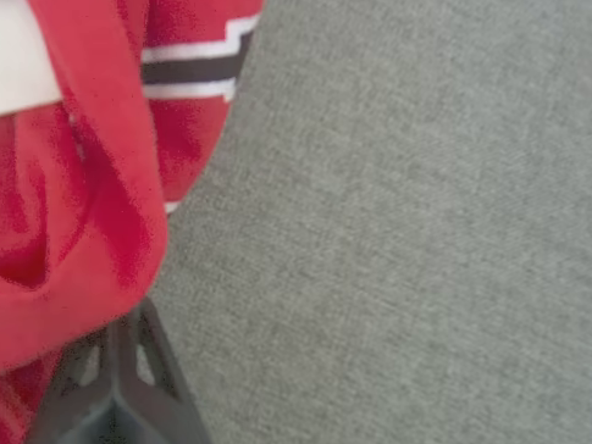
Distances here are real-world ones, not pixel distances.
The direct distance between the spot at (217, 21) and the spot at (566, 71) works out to 9.7 centimeters.
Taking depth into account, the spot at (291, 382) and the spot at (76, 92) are 6.5 centimeters apart.
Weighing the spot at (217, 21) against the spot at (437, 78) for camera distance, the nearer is the spot at (217, 21).
